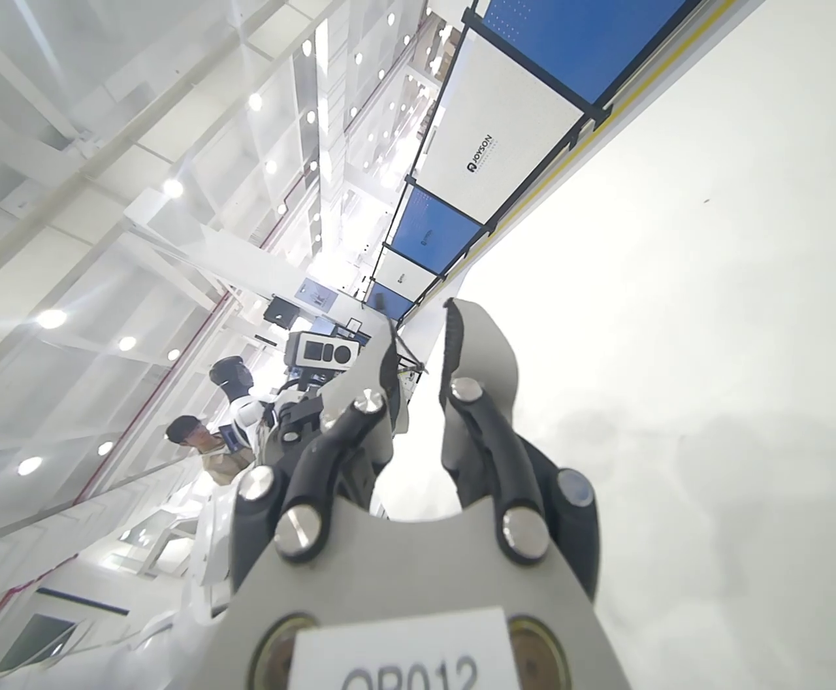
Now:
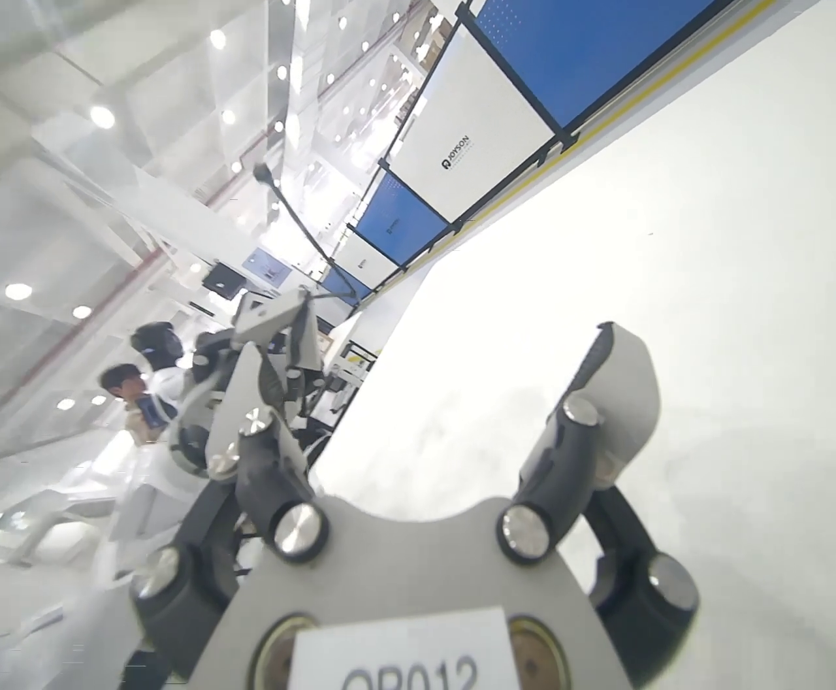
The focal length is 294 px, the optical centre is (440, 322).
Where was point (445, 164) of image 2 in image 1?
[471, 168]
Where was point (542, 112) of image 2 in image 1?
[567, 93]
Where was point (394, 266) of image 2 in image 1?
[433, 276]
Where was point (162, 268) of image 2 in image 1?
[231, 308]
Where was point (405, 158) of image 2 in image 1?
[430, 169]
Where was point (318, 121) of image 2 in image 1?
[347, 153]
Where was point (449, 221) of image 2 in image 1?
[482, 222]
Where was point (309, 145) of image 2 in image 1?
[342, 176]
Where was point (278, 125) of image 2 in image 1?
[313, 165]
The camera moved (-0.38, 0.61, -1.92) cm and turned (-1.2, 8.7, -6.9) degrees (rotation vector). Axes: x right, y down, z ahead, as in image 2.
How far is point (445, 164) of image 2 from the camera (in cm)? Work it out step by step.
Match in image 1: (471, 168)
Lens distortion: small
With the camera's turn undone = (471, 168) rotated by (1.2, -8.7, 6.9) degrees = (445, 164)
Disparity in x = 445 - 445 = 0 px, too small to triangulate
Depth ~ 246.3 cm
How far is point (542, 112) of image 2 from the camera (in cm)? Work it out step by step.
Match in image 1: (567, 93)
Lens distortion: small
With the camera's turn undone = (567, 93) rotated by (1.2, -8.7, 6.9) degrees = (544, 110)
Disparity in x = 544 - 542 = 2 px, too small to triangulate
Depth ~ 180.0 cm
